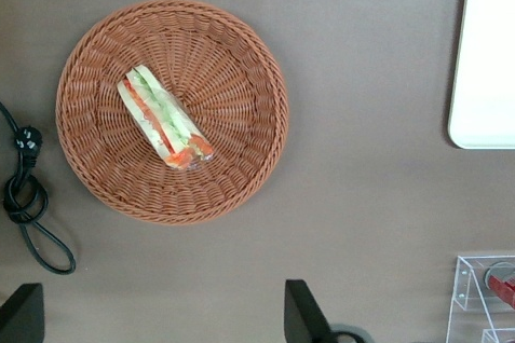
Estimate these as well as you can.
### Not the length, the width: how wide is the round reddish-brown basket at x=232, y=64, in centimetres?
29.7 centimetres

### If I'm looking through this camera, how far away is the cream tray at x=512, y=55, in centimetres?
58.8 centimetres

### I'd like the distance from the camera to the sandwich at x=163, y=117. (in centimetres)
49.4 centimetres

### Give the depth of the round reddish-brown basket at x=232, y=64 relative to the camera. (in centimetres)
56.6 centimetres

